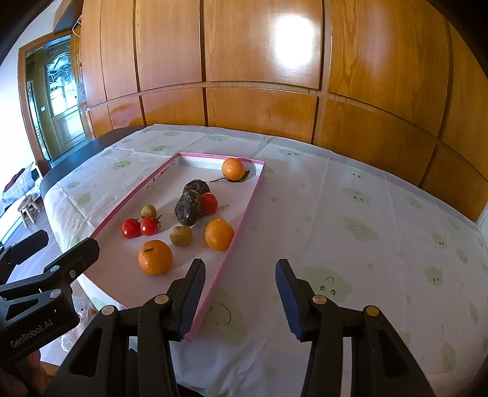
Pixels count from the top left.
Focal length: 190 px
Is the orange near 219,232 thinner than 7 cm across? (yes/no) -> Yes.
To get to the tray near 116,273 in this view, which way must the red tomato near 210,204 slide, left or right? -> Left.
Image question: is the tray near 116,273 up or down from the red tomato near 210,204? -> Down.
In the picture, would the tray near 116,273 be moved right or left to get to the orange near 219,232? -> Right.
